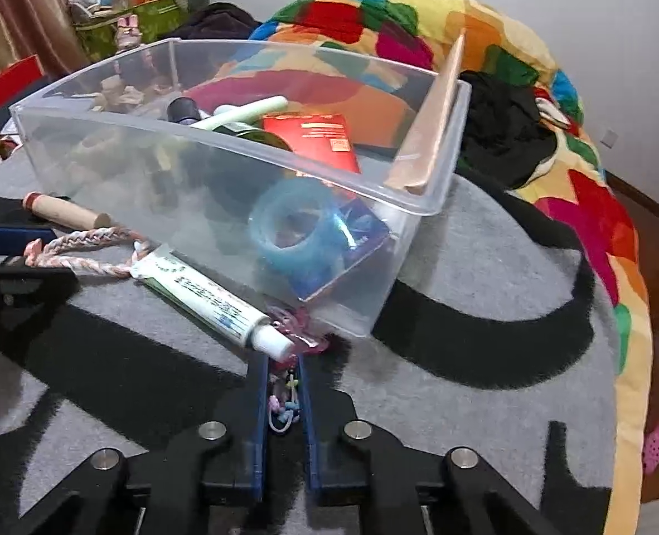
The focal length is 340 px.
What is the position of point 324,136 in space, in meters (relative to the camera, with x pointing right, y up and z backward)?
(-0.001, 0.082, -0.205)

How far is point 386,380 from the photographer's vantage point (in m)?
0.13

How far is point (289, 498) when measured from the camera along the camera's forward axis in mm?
94

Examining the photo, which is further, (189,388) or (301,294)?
(301,294)

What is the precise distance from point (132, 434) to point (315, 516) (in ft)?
0.23

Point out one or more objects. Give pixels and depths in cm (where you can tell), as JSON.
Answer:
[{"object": "small beaded trinket", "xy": [285, 400], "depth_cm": 11.2}, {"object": "toothpaste tube", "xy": [206, 300], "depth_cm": 12.7}, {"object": "patchwork quilt", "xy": [579, 200]}, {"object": "grey-and-black mat", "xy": [479, 300], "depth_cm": 16.3}]

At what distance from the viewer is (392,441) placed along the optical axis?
73 millimetres

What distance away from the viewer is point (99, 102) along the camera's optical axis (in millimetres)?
201

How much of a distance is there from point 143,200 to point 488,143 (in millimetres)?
540

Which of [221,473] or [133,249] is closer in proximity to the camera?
[221,473]

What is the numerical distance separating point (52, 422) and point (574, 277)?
277mm

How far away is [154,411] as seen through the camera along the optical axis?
0.347 feet

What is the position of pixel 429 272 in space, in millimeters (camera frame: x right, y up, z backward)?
(51, -2, -171)

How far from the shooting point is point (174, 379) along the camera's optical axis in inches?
4.56

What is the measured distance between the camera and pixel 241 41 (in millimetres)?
220

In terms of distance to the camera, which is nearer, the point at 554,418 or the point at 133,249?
the point at 554,418

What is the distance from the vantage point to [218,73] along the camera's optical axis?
24.5 centimetres

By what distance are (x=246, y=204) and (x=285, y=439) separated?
3.22 inches
